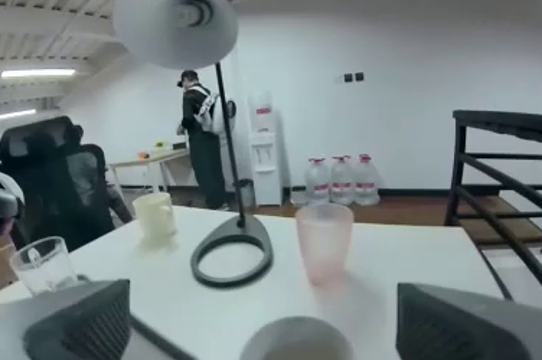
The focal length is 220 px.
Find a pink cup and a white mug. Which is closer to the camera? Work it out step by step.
Pink cup: at (317, 228), depth ≈ 26.2 cm
White mug: at (152, 208), depth ≈ 44.3 cm
Compare the depths: 26.2 < 44.3
Closer: pink cup
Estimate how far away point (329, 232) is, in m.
0.255
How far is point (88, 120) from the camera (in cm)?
385.8
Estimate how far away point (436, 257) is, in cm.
27.9
